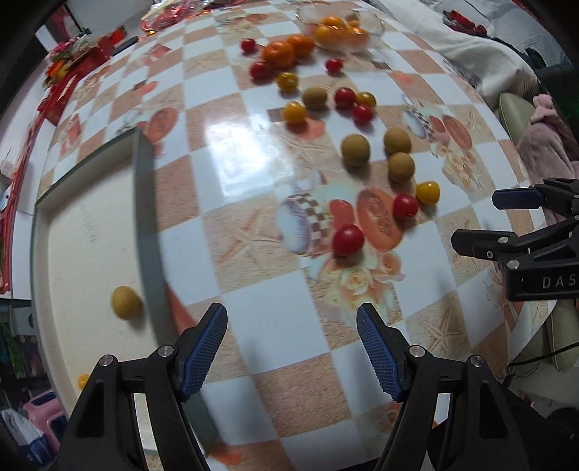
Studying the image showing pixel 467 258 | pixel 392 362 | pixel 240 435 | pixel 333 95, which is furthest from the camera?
pixel 333 95

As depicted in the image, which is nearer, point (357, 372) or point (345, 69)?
point (357, 372)

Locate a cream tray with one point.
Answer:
(86, 217)

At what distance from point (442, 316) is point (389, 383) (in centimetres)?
13.0

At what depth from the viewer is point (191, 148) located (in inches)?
7.22

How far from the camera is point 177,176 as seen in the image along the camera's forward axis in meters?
0.178

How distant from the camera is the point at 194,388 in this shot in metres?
0.066

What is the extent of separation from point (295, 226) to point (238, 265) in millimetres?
52

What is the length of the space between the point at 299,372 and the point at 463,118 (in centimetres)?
35.1

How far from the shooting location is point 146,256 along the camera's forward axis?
140 millimetres

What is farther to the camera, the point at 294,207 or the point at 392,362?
the point at 294,207

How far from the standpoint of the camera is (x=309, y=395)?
0.146m

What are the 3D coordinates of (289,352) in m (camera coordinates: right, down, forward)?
(-0.002, 0.078, 0.153)

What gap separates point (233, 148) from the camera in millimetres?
183

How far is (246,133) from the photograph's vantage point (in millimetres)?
186

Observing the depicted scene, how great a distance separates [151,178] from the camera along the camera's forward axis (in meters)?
0.172

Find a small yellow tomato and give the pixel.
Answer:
[83,379]

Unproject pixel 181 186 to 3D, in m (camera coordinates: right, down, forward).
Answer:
(-0.098, -0.054, 0.176)

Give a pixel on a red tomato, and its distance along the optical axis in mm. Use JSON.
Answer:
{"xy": [348, 240], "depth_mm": 150}

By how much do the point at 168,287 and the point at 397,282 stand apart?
7.23 inches
